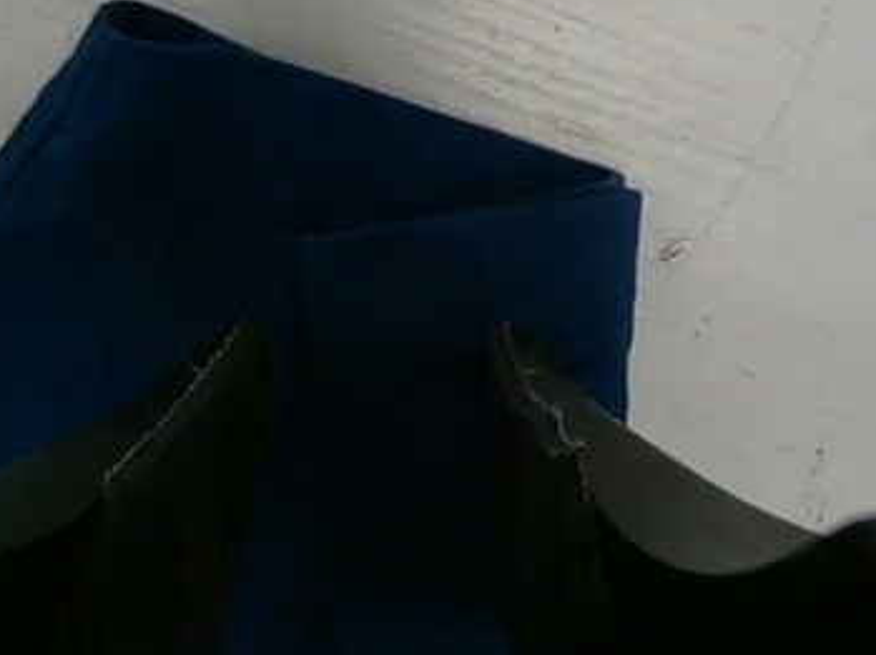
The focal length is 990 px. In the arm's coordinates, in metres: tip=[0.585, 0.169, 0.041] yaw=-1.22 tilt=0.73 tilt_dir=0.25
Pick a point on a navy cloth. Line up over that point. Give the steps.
Navy cloth: pixel (189, 184)
Spot straight below the gripper: (370, 331)
Gap right in the picture ≈ -0.028 m
Gap up in the picture ≈ 0.023 m
Picture right, in the arm's axes = (cos(yaw), sin(yaw)) = (cos(-1.22), sin(-1.22)) = (0.344, -0.939)
Picture up, in the arm's axes = (-sin(yaw), cos(yaw)) = (0.939, 0.344)
Move = gap right × picture right + gap up × picture up = -0.028 × (0.344, -0.939) + 0.023 × (0.939, 0.344) = (0.012, 0.034) m
Goal = tip + move = (0.585, 0.169) + (0.012, 0.034) = (0.597, 0.203) m
Length of the move = √(0.012² + 0.034²) = 0.036 m
Lined up before the move (within 0.02 m)? 0.036 ≥ 0.02, so no
